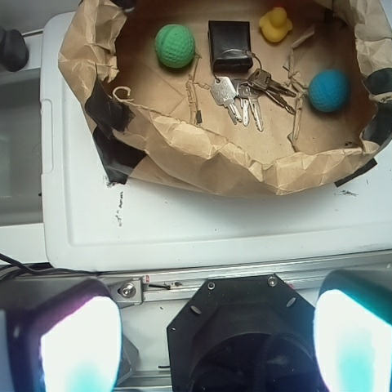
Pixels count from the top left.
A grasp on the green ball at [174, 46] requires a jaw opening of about 4.1 cm.
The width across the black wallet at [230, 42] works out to 4.1 cm.
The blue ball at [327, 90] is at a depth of 25.4 cm.
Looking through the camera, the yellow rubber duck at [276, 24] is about 26.8 cm away.
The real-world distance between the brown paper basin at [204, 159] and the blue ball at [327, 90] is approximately 16.2 cm.
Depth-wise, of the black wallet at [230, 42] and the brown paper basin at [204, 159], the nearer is the brown paper basin.
